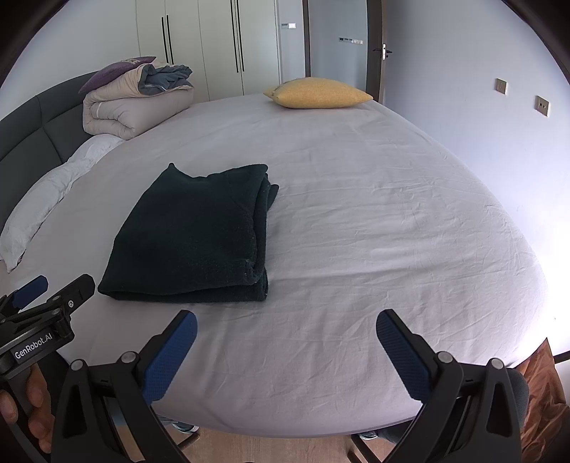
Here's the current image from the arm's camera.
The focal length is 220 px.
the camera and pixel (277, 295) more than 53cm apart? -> no
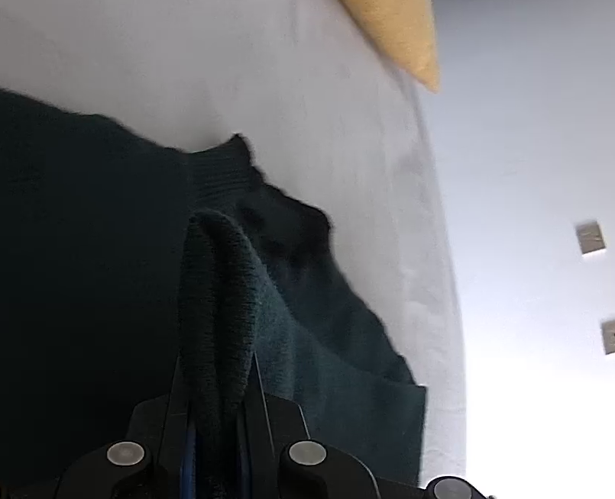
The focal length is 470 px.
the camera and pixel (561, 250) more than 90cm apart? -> yes
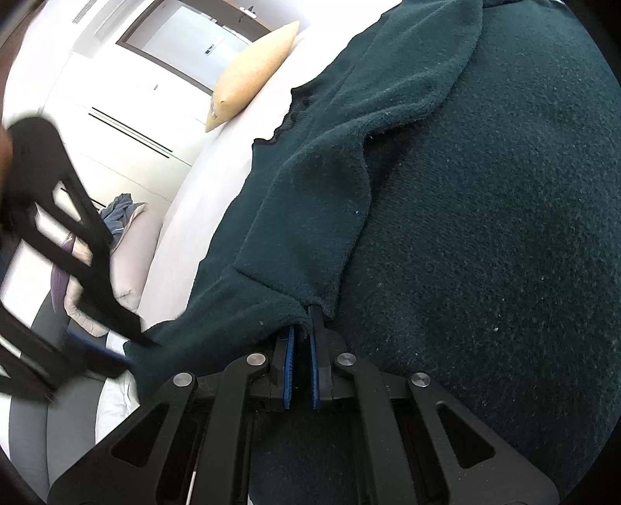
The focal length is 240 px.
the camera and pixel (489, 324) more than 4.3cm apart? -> yes
